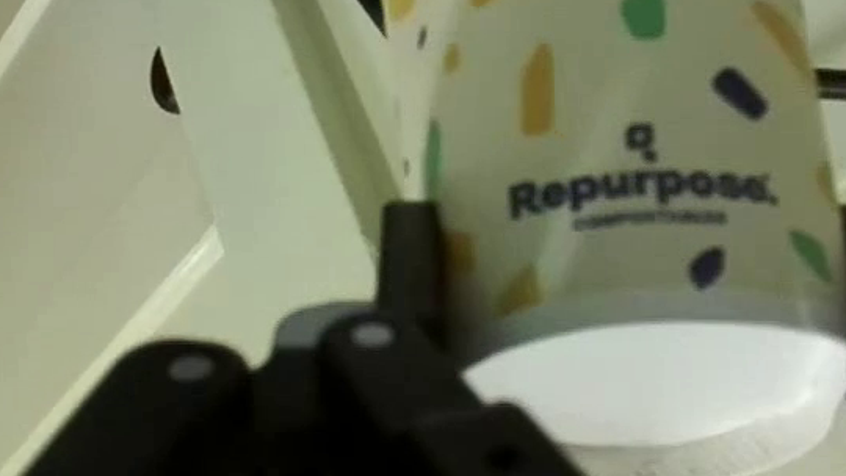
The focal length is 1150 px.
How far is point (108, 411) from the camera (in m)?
0.11
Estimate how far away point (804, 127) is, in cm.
15.5
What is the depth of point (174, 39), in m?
0.63
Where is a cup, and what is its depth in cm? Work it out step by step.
Pixel: (599, 3)
Endpoints: (407, 106), (807, 48)
Span in the image = sqrt((807 - 407)^2 + (106 - 48)^2) = 404 px
Real span: about 5.8 cm
Distance from the camera = focal length * real span / span in the image = 1150 * 5.8 / 404 = 16.5 cm
